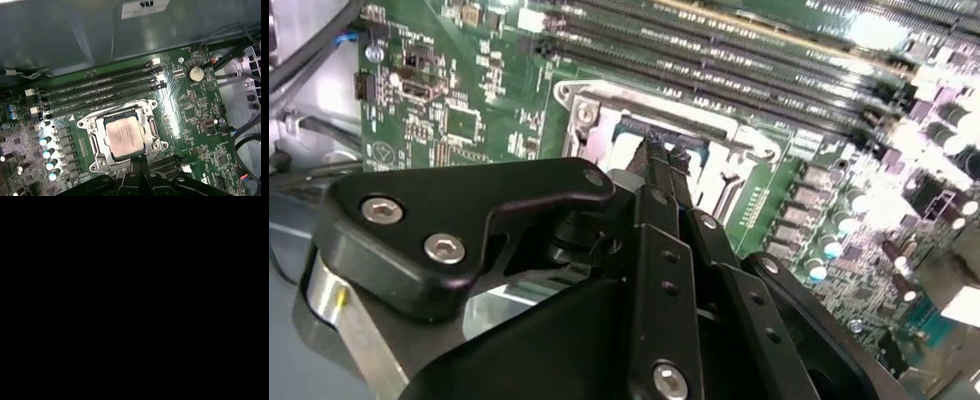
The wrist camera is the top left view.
What distance is the silvery cpu cover located at (151, 129) from the camera at? Round it.
=> 0.20 meters
Where along the depth axis is the socket located at (97, 152), counting from the camera? Round it.
=> 0.19 meters
In this image, is the chip located at (123, 138) over 0.33 meters away from the camera?
=> no
How far from the camera would you say the point at (11, 98) is? Round it.
=> 0.19 meters
